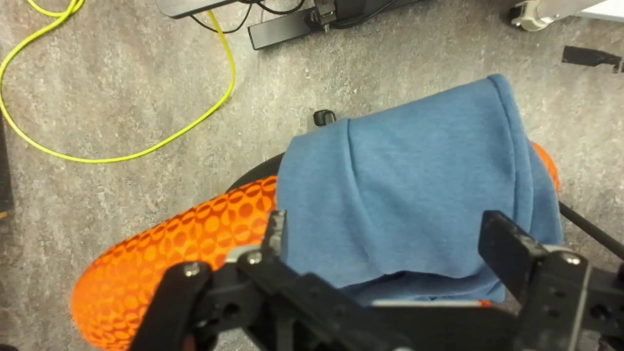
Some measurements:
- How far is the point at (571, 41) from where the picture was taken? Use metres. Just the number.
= 1.092
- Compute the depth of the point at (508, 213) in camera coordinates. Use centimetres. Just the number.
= 25.3
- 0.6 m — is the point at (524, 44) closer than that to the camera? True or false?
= False.
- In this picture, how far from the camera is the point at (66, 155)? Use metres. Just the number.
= 1.283
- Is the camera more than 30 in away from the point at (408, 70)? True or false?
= True.
